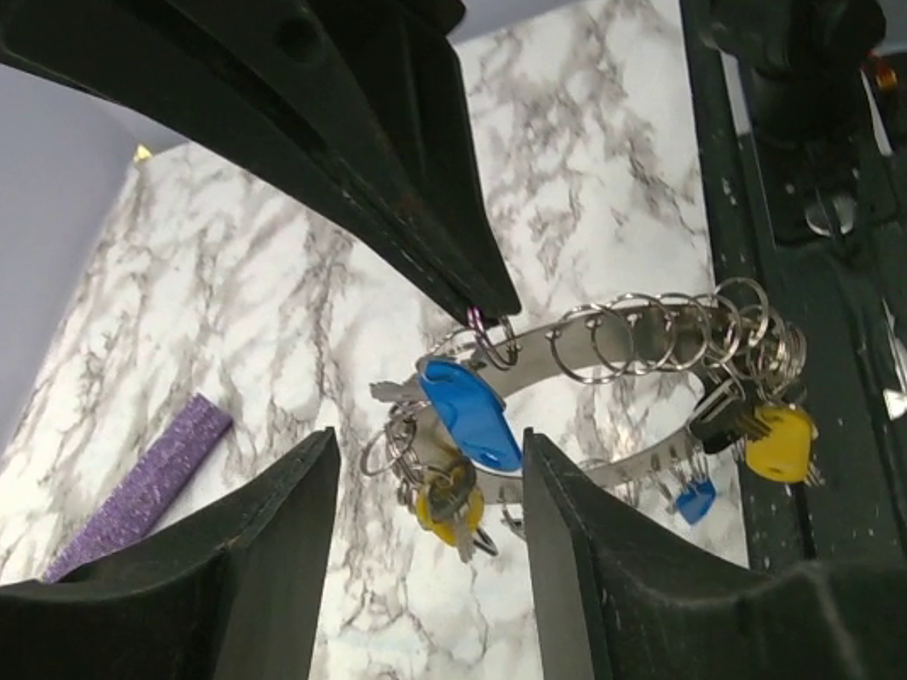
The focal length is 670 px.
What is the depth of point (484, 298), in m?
0.168
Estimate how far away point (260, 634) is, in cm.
9.1
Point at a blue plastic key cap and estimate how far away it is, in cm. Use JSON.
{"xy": [466, 405], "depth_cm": 18.0}
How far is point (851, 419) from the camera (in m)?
0.361
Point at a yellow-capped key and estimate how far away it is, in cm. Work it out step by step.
Position in the image: (780, 456)
Edge pixels: (753, 440), (811, 448)
Apparent size = √((811 − 753)² + (448 − 440)²) = 59 px
True size ≈ 2.0 cm
Distance = focal length × true size ÷ apparent size = 670 × 2.0 ÷ 59 = 22.7 cm
